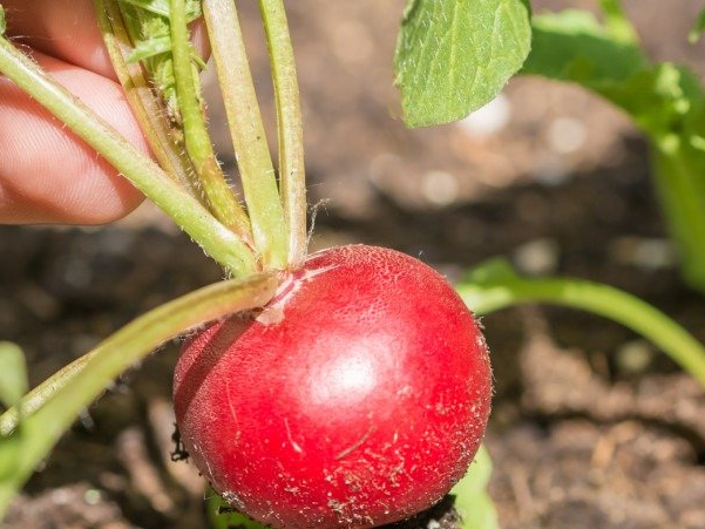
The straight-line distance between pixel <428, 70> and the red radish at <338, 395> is 3.6 cm.
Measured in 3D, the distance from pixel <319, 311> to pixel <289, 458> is 1.5 cm.
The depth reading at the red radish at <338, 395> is 19.5 cm.
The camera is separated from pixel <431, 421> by 19.8 cm.
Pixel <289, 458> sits 19.6 cm from the camera.
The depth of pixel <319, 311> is 19.8 cm.
